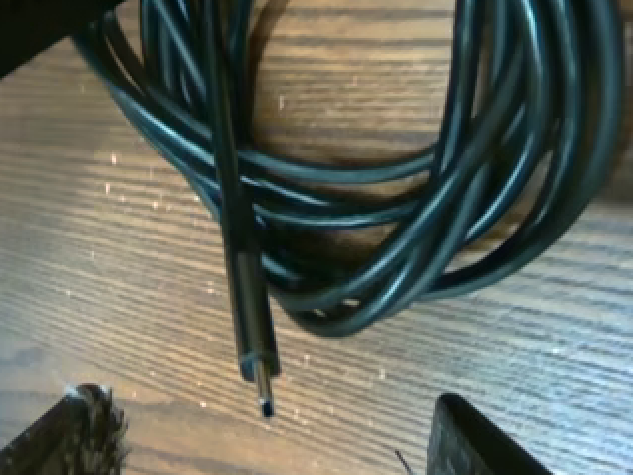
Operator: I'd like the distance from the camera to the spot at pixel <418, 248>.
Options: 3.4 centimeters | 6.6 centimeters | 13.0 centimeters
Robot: 13.0 centimeters
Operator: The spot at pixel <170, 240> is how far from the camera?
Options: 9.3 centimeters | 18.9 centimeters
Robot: 18.9 centimeters
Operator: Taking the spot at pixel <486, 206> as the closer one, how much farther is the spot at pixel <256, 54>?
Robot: 2.6 centimeters
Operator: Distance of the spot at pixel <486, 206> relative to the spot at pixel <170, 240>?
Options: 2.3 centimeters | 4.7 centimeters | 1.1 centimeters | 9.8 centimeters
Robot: 9.8 centimeters
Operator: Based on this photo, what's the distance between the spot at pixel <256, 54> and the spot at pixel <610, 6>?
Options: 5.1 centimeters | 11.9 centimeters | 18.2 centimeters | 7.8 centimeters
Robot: 7.8 centimeters
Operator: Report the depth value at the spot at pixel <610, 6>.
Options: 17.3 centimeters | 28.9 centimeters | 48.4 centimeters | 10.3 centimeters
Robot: 10.3 centimeters
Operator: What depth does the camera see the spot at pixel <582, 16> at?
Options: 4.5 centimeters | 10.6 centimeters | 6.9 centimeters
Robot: 10.6 centimeters
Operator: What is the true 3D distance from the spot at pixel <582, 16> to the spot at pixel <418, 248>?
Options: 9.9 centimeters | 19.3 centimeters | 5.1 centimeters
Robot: 5.1 centimeters
